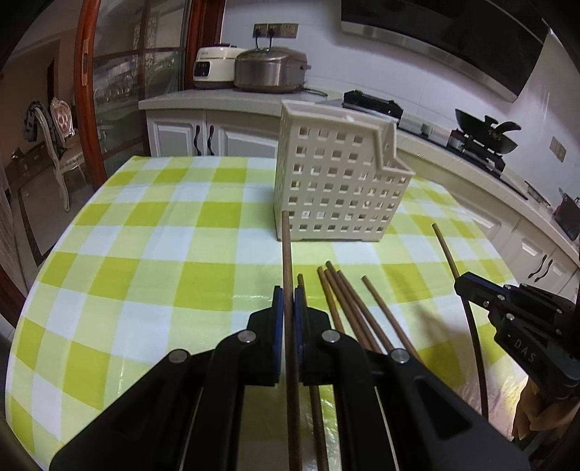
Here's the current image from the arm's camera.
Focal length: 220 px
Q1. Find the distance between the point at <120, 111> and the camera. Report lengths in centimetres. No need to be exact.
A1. 72 cm

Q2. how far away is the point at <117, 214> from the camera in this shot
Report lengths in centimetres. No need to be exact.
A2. 26 cm

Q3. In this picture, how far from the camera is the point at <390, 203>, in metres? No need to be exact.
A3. 0.25 m

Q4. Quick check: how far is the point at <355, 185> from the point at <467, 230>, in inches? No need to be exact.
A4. 13 in

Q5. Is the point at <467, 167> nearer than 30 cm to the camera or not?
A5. No

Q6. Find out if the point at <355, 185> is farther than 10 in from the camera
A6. No

